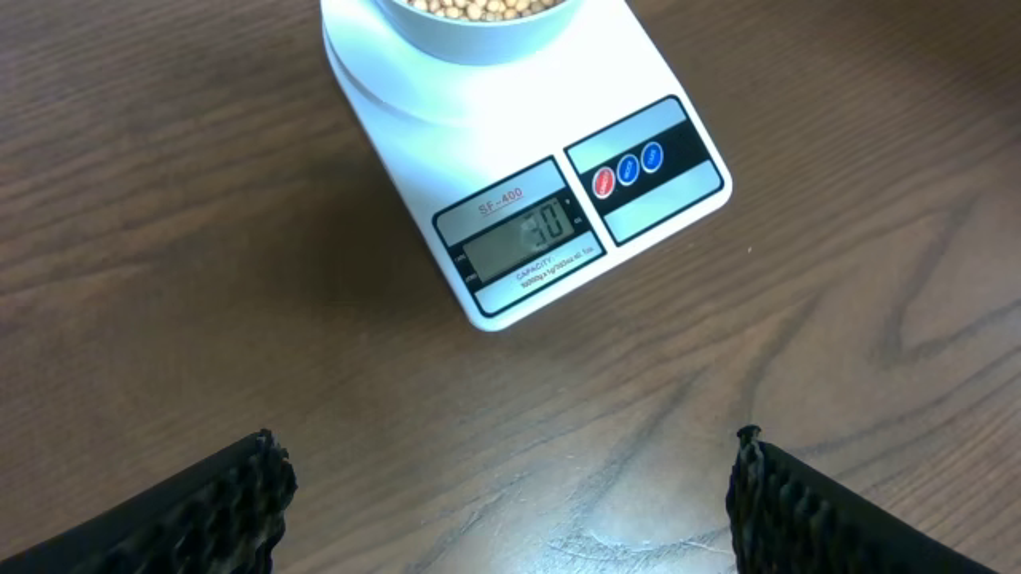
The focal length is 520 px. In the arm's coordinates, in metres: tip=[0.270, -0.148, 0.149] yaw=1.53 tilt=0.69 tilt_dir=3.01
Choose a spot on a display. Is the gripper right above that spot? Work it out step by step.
Display: at (540, 228)
Spot straight below the gripper: (488, 432)
Offset right in the picture ≈ 0.022 m
Offset up in the picture ≈ 0.095 m
Picture right, in the arm's axes = (cos(yaw), sin(yaw)) = (cos(1.53), sin(1.53)) = (0.041, 0.999)
Picture up, in the arm's axes = (-sin(yaw), cos(yaw)) = (-0.999, 0.041)
Move = offset right * picture right + offset up * picture up = 0.022 * (0.041, 0.999) + 0.095 * (-0.999, 0.041) = (-0.094, 0.026) m
Target = tip + move = (0.270, -0.148) + (-0.094, 0.026) = (0.176, -0.122) m
Distance to move = sqrt((-0.094)^2 + 0.026^2) = 0.098 m
Lined up (within 0.02 m)? 0.098 >= 0.02, so no
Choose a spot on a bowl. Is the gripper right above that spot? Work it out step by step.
Bowl: at (469, 42)
Spot straight below the gripper: (488, 432)
Offset right in the picture ≈ -0.012 m
Offset up in the picture ≈ 0.155 m
Picture right, in the arm's axes = (cos(yaw), sin(yaw)) = (cos(1.53), sin(1.53)) = (0.041, 0.999)
Picture up, in the arm's axes = (-sin(yaw), cos(yaw)) = (-0.999, 0.041)
Move = offset right * picture right + offset up * picture up = -0.012 * (0.041, 0.999) + 0.155 * (-0.999, 0.041) = (-0.155, -0.006) m
Target = tip + move = (0.270, -0.148) + (-0.155, -0.006) = (0.115, -0.154) m
Distance to move = sqrt((-0.155)^2 + (-0.006)^2) = 0.155 m
Lined up (within 0.02 m)? 0.155 >= 0.02, so no
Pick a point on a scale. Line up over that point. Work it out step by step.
Scale: at (547, 152)
Spot straight below the gripper: (488, 432)
Offset right in the picture ≈ 0.026 m
Offset up in the picture ≈ 0.133 m
Picture right, in the arm's axes = (cos(yaw), sin(yaw)) = (cos(1.53), sin(1.53)) = (0.041, 0.999)
Picture up, in the arm's axes = (-sin(yaw), cos(yaw)) = (-0.999, 0.041)
Move = offset right * picture right + offset up * picture up = 0.026 * (0.041, 0.999) + 0.133 * (-0.999, 0.041) = (-0.132, 0.031) m
Target = tip + move = (0.270, -0.148) + (-0.132, 0.031) = (0.138, -0.117) m
Distance to move = sqrt((-0.132)^2 + 0.031^2) = 0.136 m
Lined up to begin with (within 0.02 m)? 0.136 >= 0.02, so no
